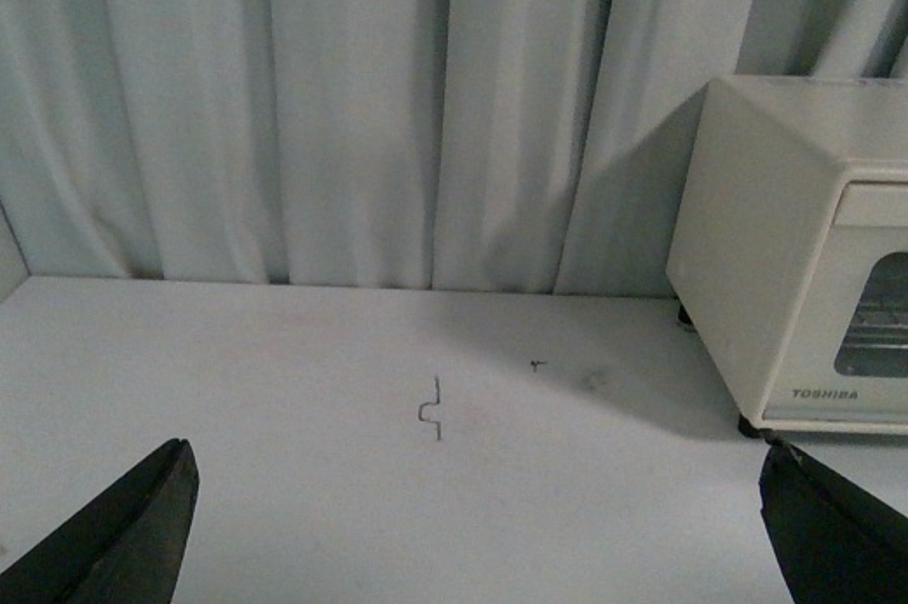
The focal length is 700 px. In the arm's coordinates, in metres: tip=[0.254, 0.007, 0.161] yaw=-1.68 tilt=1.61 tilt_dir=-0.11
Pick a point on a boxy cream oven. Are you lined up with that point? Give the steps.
Boxy cream oven: pixel (814, 267)
Where the gripper would land if it went straight down: below the image
Offset right in the image ≈ 0.226 m
Offset up in the image ≈ 0.268 m
Image right, in the arm's axes = (cos(yaw), sin(yaw)) = (cos(-1.68), sin(-1.68)) = (-0.109, -0.994)
Image up, in the arm's axes = (-sin(yaw), cos(yaw)) = (0.994, -0.109)
Move = offset right * image right + offset up * image up = 0.226 * (-0.109, -0.994) + 0.268 * (0.994, -0.109) = (0.242, -0.254) m
Target = tip + move = (0.254, 0.007) + (0.242, -0.254) = (0.496, -0.247) m
Length of the move = sqrt(0.242^2 + (-0.254)^2) = 0.351 m
Lined up (within 0.02 m)? 0.351 >= 0.02, so no
